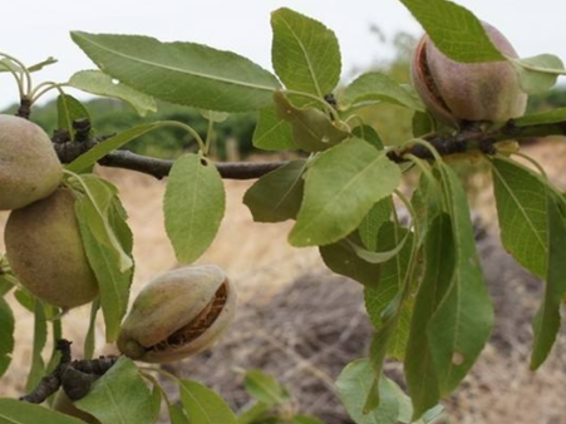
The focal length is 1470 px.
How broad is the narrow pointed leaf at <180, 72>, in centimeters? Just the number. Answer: 2.0
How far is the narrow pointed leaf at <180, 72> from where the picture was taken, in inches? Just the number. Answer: 19.0
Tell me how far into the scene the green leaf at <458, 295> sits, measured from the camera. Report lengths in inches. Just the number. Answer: 17.1
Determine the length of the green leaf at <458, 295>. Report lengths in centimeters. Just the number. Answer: 6.5
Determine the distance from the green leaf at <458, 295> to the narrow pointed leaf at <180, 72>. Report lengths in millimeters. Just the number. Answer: 116
